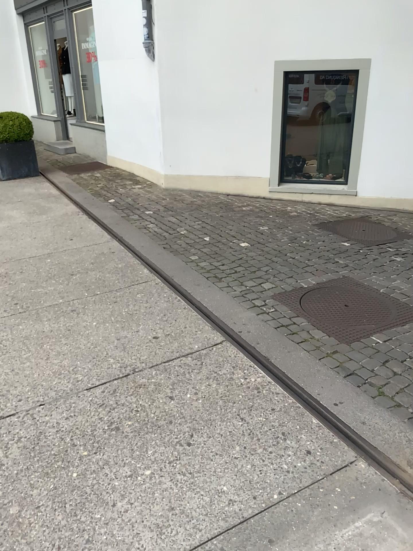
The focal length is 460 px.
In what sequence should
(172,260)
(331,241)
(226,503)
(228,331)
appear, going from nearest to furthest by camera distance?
(226,503)
(228,331)
(172,260)
(331,241)

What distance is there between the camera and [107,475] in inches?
77.4

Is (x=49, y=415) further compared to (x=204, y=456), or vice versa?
(x=49, y=415)

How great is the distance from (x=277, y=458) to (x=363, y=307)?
5.44 feet

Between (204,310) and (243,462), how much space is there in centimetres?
143

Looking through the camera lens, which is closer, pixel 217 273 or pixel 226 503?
pixel 226 503

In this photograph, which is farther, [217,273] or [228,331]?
[217,273]

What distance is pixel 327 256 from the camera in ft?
14.2

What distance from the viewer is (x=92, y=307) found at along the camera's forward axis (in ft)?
11.1

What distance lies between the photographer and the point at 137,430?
7.25 ft

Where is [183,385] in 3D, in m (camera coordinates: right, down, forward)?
(-0.12, 0.63, 2.52)

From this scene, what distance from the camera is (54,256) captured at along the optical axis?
14.2ft

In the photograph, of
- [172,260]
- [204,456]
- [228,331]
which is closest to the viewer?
[204,456]

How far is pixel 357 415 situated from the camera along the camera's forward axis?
7.37 ft

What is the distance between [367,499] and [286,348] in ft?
3.64

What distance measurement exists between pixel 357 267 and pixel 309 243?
0.69m

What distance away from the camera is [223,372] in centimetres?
262

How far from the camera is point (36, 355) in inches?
112

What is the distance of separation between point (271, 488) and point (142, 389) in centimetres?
91

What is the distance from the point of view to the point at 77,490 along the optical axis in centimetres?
190

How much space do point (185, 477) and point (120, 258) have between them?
258cm

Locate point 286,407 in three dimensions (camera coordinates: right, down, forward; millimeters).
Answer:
(407, 694, 2324)

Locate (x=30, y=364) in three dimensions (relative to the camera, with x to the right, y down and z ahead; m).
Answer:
(-1.05, 0.57, 2.76)
